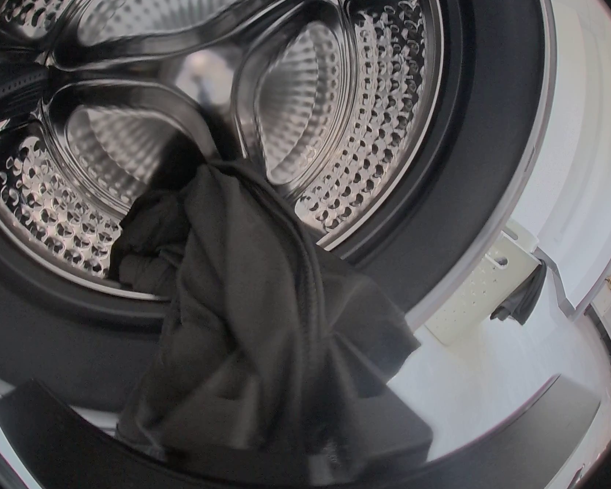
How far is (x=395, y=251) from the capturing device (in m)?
0.133

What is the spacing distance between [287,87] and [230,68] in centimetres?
11.3

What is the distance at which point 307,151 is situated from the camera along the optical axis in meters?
0.340

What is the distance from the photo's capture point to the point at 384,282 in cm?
12.6

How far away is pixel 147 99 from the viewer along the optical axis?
14.5cm

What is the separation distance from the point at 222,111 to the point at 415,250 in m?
0.261

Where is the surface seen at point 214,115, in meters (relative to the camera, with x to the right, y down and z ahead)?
(-0.115, -0.164, 0.194)

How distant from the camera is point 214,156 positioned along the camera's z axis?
0.773 feet

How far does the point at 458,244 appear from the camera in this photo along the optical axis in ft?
0.329

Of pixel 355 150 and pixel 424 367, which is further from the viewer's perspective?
pixel 424 367

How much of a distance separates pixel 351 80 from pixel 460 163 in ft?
0.915

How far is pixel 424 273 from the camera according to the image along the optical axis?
110 mm

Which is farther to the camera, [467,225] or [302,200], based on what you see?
[302,200]

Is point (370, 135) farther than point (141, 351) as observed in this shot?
Yes

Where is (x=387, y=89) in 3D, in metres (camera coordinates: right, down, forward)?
(0.125, -0.223, 0.214)

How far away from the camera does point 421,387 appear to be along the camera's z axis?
321 mm

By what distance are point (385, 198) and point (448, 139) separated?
6.7 cm
